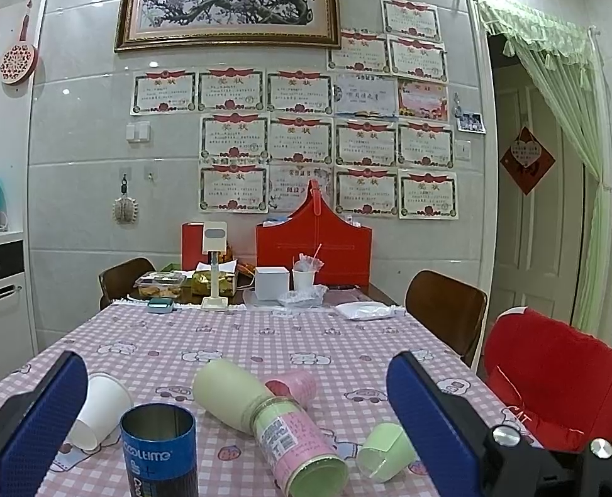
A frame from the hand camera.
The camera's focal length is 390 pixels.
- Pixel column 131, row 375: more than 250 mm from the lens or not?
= yes
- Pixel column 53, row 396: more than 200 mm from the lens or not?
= no
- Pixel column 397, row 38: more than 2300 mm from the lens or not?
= no
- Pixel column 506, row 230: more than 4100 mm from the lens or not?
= no
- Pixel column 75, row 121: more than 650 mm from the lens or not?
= yes
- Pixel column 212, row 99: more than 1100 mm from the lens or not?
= yes
